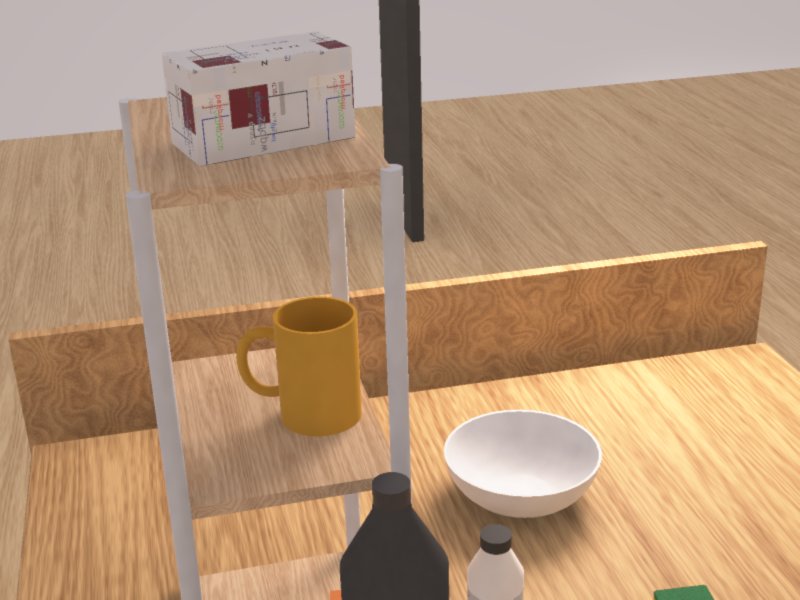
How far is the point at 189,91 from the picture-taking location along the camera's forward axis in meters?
0.829

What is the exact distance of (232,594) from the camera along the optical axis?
1.225 m

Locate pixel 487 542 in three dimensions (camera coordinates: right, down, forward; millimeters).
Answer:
(82, 228, 1078)

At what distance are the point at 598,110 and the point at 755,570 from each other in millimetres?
4430

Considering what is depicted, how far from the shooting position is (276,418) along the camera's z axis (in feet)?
3.400

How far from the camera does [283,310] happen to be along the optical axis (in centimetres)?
101.3

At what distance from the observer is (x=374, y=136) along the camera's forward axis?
5209 mm

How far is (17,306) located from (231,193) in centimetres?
307.4

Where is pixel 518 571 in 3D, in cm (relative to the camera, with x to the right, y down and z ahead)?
(11.3, 26.0, 109.5)

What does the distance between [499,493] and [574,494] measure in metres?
0.088

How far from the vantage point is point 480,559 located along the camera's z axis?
3.583 ft

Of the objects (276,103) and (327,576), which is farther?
(327,576)

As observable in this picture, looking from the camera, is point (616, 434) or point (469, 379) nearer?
point (616, 434)

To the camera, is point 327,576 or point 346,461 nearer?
point 346,461

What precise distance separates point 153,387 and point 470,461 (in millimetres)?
638

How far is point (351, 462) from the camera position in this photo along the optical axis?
969 mm

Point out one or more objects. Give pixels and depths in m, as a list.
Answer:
- bottle (495, 568): 1.084 m
- mug (311, 365): 0.976 m

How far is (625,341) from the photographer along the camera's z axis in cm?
172.6
